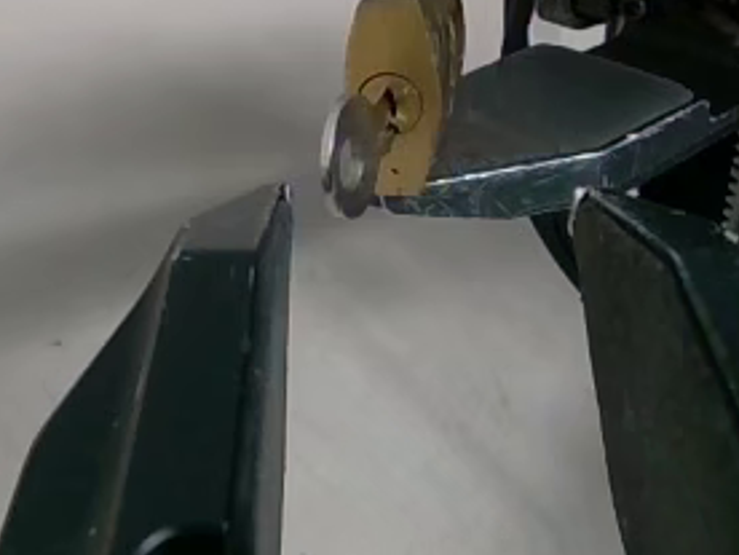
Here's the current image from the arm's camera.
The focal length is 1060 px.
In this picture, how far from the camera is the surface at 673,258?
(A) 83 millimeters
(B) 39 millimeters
(A) 83 millimeters
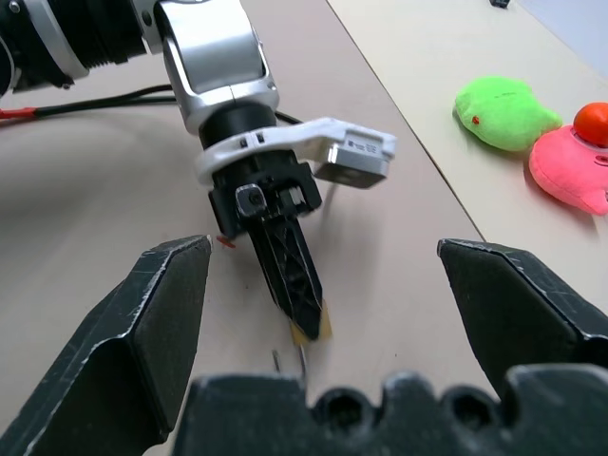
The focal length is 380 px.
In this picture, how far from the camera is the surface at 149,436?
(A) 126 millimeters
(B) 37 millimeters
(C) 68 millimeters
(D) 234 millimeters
(C) 68 millimeters
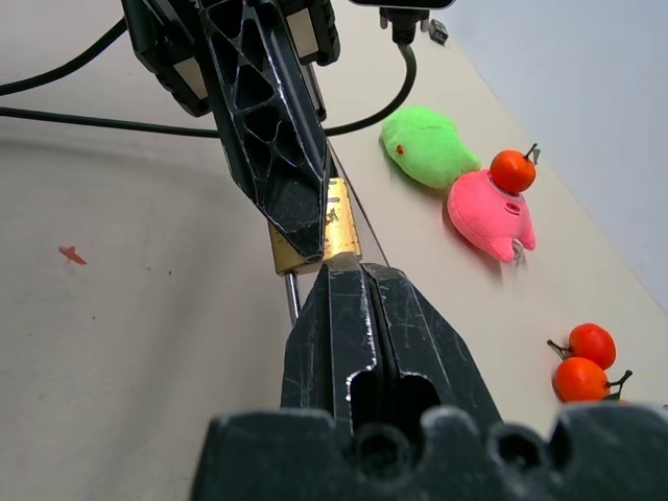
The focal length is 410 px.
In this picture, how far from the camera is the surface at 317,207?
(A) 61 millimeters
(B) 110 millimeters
(B) 110 millimeters
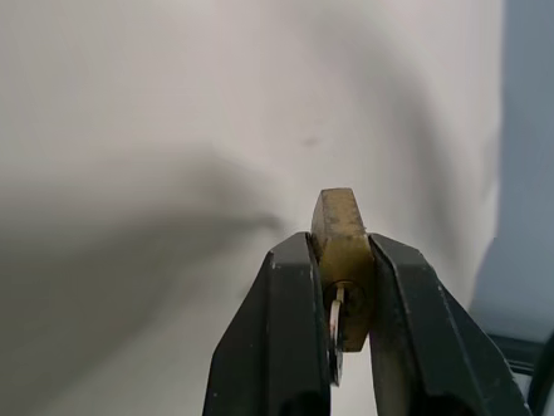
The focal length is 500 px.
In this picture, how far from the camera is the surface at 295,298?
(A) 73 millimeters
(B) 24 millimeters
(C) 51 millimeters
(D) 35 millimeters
(A) 73 millimeters
